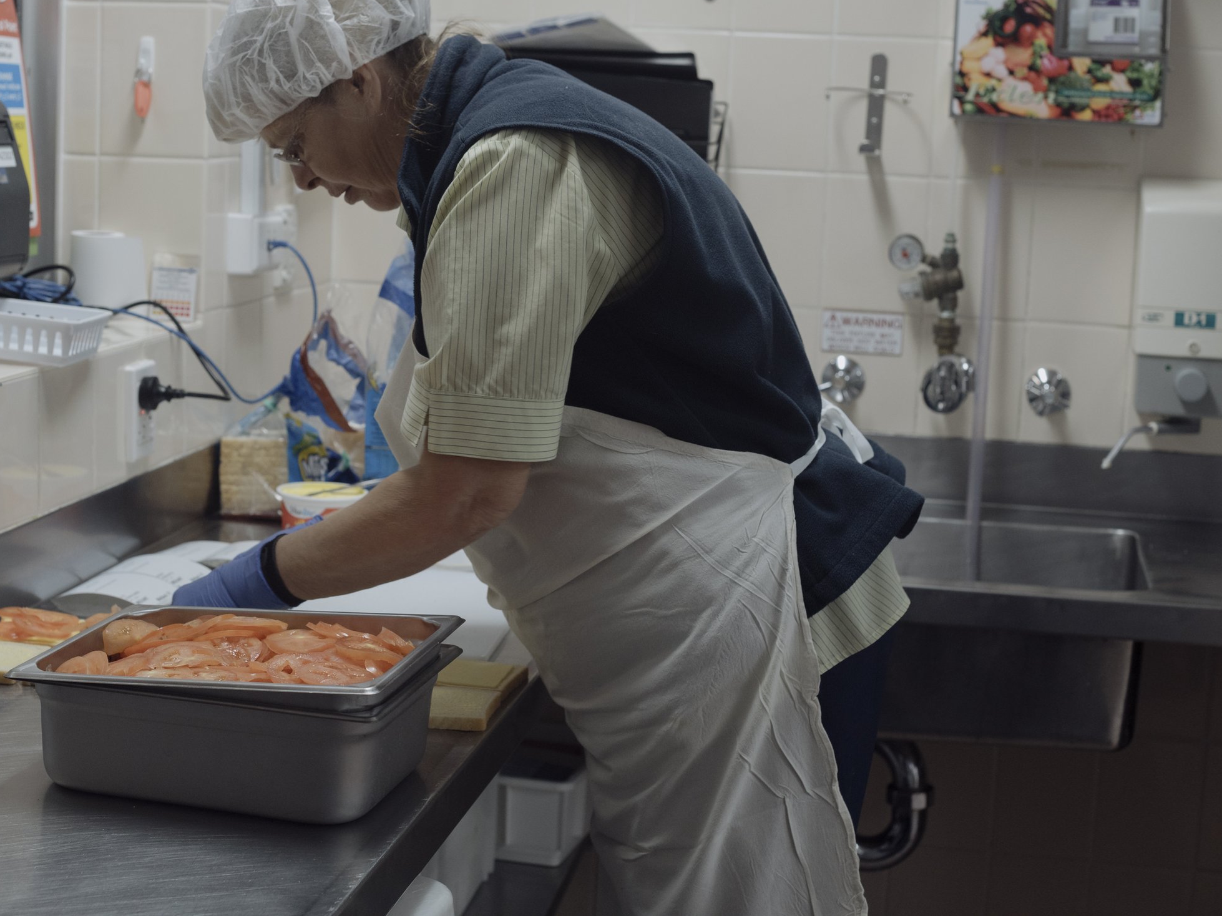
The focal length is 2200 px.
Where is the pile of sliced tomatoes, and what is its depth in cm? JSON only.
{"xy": [241, 651], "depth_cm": 190.1}
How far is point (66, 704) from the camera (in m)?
1.836
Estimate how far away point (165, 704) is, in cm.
181.1
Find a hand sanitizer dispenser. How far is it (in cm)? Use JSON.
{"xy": [1194, 297], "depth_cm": 287.8}
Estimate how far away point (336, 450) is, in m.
2.727
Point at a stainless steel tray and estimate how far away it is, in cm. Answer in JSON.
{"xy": [255, 690], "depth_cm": 178.3}
